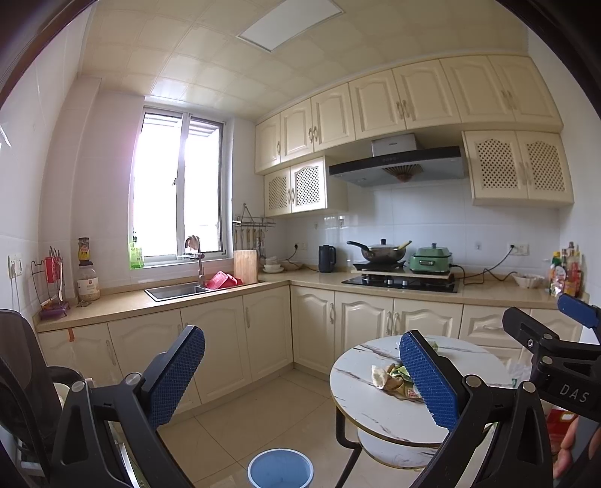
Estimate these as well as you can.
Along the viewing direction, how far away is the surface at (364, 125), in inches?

58.0 in

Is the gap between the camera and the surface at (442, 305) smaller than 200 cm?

yep

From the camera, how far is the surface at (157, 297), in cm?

129.0 cm

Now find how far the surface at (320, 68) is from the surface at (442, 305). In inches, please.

73.1 in

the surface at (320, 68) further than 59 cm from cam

yep

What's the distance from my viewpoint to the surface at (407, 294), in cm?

128.6 cm

